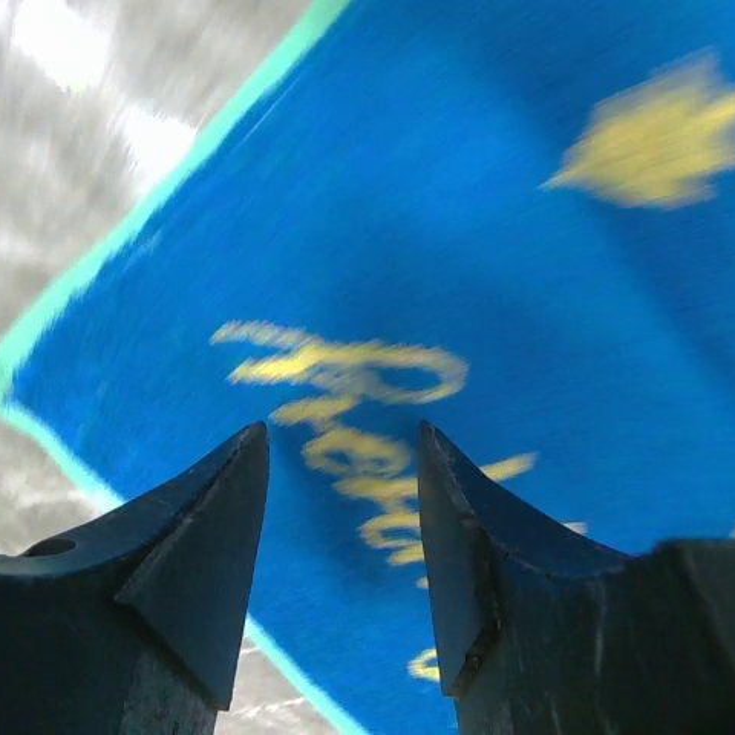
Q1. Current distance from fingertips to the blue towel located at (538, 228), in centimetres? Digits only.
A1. 6.9

